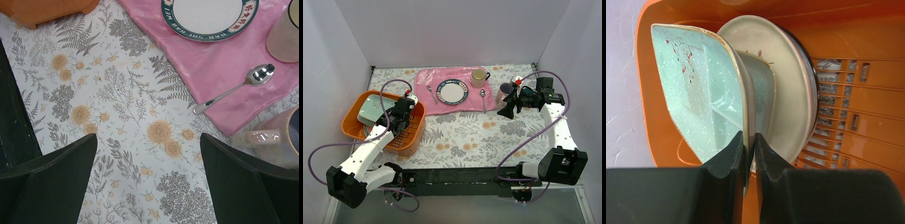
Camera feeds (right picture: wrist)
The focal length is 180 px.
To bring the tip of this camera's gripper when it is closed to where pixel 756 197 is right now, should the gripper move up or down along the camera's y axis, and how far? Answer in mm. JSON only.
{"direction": "down", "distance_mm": 116}

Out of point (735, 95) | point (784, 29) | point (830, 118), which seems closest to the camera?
point (735, 95)

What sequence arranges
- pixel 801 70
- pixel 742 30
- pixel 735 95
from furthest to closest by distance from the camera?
1. pixel 742 30
2. pixel 801 70
3. pixel 735 95

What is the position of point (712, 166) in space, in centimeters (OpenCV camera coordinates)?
(-1.7, 2.3, 8.0)

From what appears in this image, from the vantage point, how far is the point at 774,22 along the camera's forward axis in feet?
0.814

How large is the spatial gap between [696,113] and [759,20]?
0.135m

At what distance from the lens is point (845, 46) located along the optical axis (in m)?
0.224

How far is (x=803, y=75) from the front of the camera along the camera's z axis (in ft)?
0.576

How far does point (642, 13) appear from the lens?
0.236 metres

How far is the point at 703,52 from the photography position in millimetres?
170

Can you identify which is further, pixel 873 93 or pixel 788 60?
pixel 873 93

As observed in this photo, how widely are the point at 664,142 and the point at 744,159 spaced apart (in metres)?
0.262

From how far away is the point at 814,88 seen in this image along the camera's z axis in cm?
18.6

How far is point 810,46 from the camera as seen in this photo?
0.826ft

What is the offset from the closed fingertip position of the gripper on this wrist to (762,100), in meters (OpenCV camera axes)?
(0.012, -0.030, 0.023)

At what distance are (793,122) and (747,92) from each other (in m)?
0.093

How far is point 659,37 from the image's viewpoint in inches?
9.22

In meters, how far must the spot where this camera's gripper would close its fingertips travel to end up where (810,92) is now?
0.074

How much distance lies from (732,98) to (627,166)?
30.1cm

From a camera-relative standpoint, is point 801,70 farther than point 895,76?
No

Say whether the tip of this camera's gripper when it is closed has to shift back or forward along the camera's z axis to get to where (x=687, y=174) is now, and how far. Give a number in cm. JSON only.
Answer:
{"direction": "back", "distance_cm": 11.6}

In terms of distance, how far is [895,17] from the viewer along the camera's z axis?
18.5 cm

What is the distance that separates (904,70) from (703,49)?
8.24 inches

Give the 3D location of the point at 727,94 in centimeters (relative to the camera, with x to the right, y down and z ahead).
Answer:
(-2.1, -1.7, 16.5)

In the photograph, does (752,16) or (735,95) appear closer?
(735,95)

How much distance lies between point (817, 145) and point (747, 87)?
196mm

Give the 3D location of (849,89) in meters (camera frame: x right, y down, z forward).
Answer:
(0.124, -0.031, 0.232)
